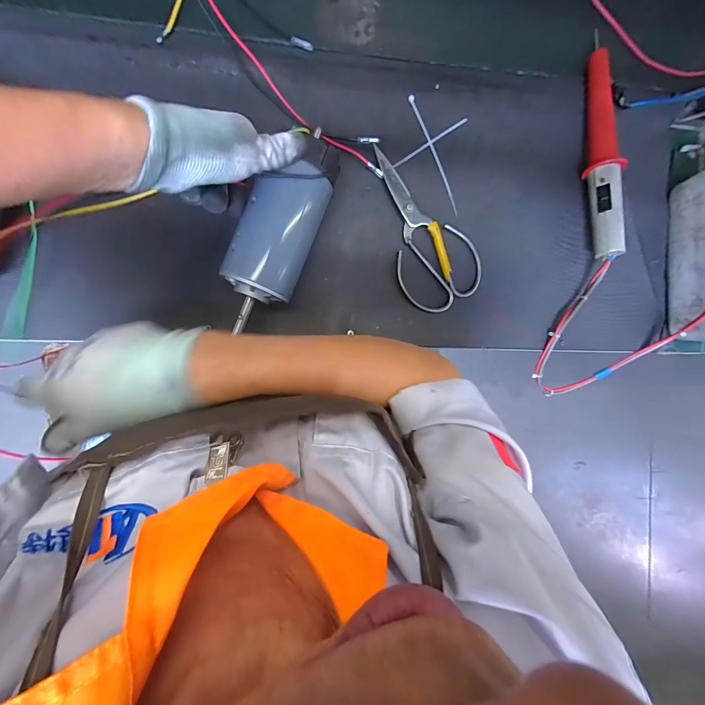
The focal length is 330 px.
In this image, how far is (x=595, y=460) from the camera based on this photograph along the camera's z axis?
1.301 m

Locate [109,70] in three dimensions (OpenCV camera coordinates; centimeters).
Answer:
(-26.4, -30.5, 35.6)

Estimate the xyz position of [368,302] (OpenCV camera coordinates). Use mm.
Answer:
(19, -60, 398)

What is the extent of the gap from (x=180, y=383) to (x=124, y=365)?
0.040m

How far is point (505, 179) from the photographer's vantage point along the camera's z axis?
1.351 feet

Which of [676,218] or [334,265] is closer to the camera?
[334,265]

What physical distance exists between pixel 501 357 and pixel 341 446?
1161 millimetres

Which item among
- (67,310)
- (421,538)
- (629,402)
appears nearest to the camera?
(421,538)

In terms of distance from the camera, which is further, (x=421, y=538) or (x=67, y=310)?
(x=67, y=310)

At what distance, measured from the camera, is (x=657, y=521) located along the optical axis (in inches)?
53.74

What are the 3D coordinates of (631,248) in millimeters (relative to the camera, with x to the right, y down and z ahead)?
(389, -145, 462)

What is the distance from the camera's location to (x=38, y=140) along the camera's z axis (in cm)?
17.4

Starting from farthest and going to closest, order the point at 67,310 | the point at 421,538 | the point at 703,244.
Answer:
the point at 703,244 > the point at 67,310 > the point at 421,538

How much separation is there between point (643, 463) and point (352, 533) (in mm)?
1716

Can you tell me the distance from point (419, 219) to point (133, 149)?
0.289 meters

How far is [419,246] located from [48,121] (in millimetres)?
331

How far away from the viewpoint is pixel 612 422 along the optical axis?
4.267 feet

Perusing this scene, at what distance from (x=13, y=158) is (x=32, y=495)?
0.179 meters

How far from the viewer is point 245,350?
0.773ft

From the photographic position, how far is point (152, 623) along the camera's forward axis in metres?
0.116

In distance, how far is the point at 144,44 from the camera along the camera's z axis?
0.360m

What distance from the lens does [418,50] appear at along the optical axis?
399mm

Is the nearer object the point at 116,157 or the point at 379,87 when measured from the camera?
the point at 116,157
